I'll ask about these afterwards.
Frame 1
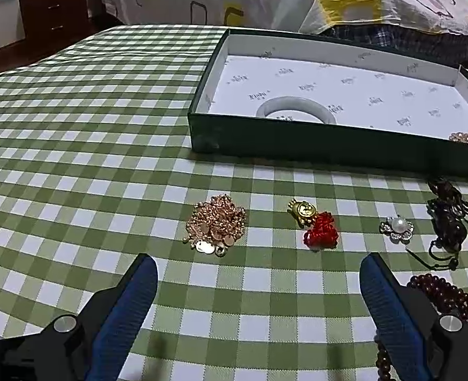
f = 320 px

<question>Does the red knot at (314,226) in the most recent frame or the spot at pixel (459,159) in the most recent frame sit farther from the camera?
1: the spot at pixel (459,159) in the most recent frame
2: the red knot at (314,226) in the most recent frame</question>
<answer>1: the spot at pixel (459,159) in the most recent frame</answer>
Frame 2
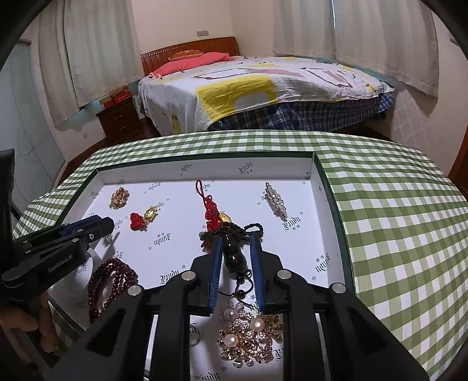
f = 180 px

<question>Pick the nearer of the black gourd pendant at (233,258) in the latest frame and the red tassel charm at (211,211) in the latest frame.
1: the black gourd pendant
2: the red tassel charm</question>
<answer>1: the black gourd pendant</answer>
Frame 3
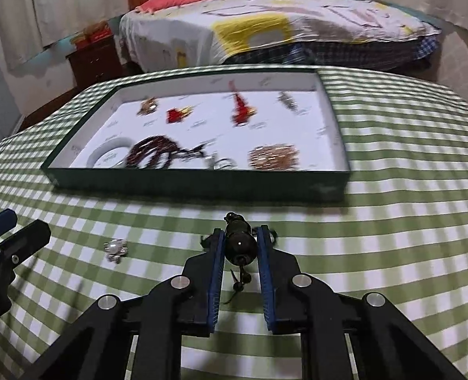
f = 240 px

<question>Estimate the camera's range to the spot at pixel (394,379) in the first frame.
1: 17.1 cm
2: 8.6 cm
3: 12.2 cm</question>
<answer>3: 12.2 cm</answer>
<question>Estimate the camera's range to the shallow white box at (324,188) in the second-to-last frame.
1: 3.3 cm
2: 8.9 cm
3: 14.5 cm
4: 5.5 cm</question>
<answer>3: 14.5 cm</answer>
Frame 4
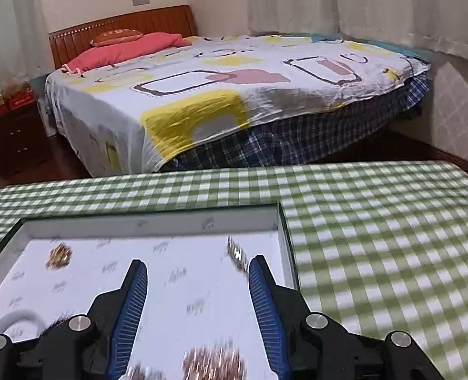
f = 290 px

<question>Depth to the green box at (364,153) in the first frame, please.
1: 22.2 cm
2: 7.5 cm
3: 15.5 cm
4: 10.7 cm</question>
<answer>1: 22.2 cm</answer>
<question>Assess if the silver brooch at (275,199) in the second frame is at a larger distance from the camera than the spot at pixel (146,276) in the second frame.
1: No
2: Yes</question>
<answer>2: Yes</answer>
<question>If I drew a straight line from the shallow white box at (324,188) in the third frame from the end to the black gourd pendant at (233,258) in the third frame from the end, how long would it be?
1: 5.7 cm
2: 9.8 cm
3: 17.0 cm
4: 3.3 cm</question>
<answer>2: 9.8 cm</answer>
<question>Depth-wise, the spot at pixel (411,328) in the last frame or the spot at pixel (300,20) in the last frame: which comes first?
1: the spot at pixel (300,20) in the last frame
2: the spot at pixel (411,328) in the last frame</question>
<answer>2: the spot at pixel (411,328) in the last frame</answer>
